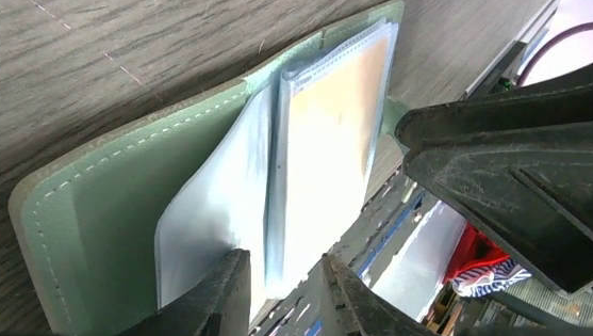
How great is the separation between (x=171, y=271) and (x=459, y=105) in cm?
12.8

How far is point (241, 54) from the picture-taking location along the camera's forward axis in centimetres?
11.8

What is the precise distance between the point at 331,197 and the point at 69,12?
13.1 centimetres

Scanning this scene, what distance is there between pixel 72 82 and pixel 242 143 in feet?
0.156

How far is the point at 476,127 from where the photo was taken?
181 millimetres

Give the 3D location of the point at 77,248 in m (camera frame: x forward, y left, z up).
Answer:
(0.088, 0.043, -0.016)

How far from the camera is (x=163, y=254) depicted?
0.356 feet

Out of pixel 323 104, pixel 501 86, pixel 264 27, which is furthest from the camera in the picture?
pixel 501 86

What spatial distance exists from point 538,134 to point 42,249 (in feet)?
0.484

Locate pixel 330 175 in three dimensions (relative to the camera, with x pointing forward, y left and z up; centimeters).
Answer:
(17.9, -1.3, -0.3)

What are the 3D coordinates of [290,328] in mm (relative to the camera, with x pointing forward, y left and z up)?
(232, 3, -83)

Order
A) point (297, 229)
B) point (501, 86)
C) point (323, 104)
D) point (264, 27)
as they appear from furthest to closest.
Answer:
point (501, 86) > point (297, 229) > point (323, 104) > point (264, 27)

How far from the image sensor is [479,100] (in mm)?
182

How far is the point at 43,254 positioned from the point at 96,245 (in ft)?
0.039

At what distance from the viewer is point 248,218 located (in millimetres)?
141

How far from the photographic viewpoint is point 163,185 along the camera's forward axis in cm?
10.3

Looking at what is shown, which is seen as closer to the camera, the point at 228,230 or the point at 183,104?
the point at 183,104

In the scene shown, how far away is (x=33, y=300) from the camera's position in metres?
0.091

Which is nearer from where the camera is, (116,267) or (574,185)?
(116,267)

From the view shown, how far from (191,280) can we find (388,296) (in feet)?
1.036

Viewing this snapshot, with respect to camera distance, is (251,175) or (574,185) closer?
(251,175)

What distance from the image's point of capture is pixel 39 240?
0.081 m

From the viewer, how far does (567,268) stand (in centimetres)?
16.9
